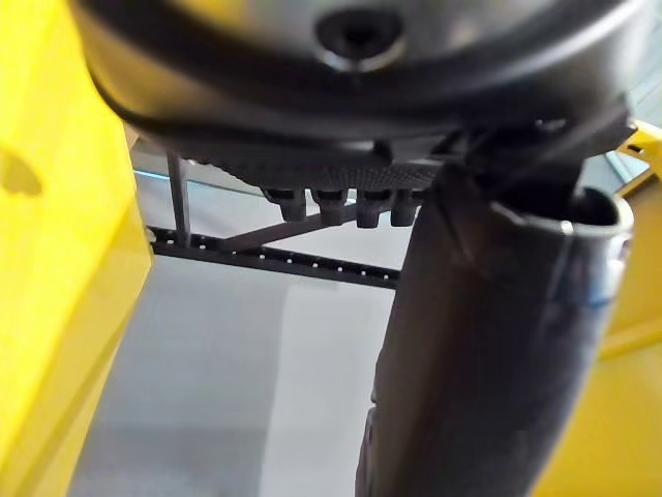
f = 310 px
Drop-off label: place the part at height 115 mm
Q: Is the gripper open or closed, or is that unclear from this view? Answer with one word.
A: Unclear
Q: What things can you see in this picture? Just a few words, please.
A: Yellow panels, dark perforated beam, black tube, rounded dark housing, grey surface
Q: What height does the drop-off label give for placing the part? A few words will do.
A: 115 mm
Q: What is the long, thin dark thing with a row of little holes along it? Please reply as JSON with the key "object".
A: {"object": "perforated beam"}
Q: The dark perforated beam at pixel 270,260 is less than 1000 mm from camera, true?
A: yes
